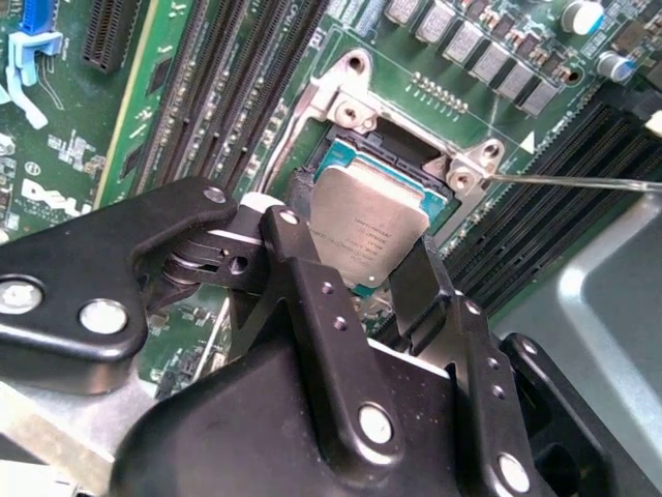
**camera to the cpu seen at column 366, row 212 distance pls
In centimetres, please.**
14.2 centimetres

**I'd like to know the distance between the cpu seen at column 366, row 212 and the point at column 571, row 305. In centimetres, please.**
9.7 centimetres

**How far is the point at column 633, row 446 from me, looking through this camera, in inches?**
5.0 inches

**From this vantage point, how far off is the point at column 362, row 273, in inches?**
6.2 inches

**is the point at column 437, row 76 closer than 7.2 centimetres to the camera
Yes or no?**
No

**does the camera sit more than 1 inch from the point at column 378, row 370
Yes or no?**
Yes

